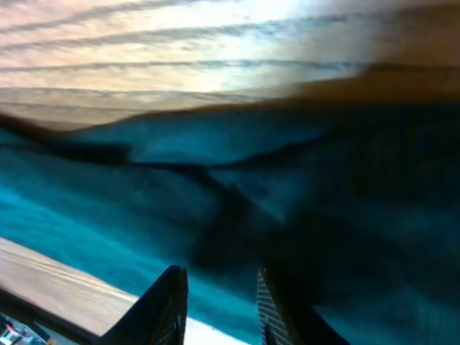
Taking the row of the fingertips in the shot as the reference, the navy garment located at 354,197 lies above it.
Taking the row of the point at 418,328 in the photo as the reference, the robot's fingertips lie above it.
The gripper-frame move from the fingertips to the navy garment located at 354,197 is 4.0 cm to the right, 2.3 cm up and 1.1 cm forward.
